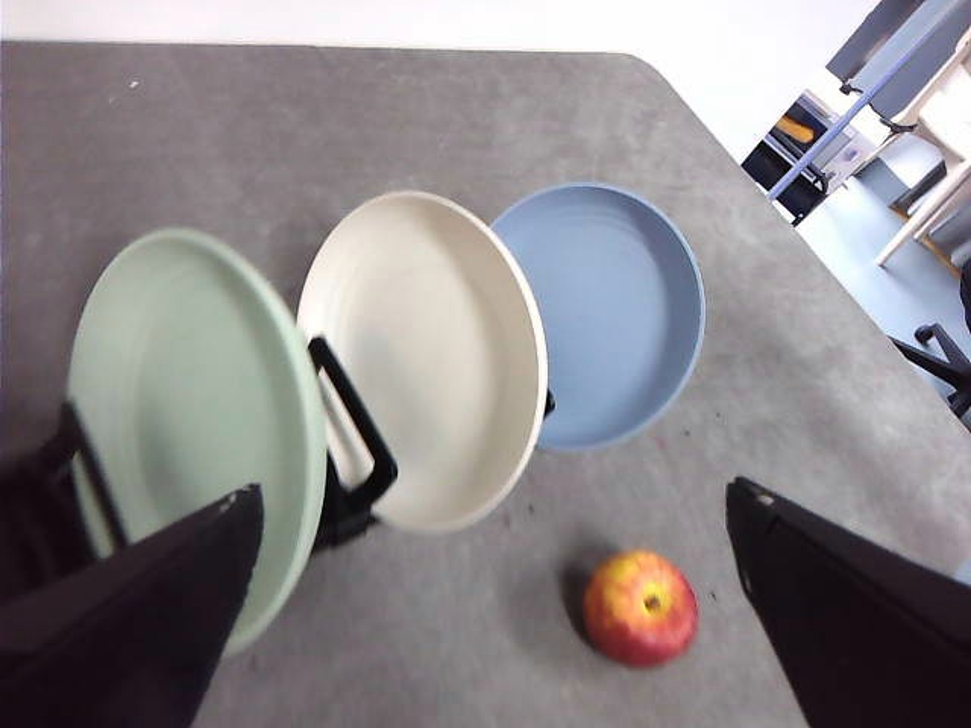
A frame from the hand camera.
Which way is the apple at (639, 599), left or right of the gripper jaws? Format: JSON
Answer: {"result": "right"}
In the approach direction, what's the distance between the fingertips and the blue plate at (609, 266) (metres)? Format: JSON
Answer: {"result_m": 0.399}
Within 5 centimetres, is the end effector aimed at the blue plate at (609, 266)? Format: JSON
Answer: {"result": false}
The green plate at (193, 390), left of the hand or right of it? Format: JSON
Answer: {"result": "left"}
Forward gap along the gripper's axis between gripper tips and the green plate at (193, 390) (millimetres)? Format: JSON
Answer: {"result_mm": 220}
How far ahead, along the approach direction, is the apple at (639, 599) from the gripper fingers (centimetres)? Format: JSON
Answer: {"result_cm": 25.0}
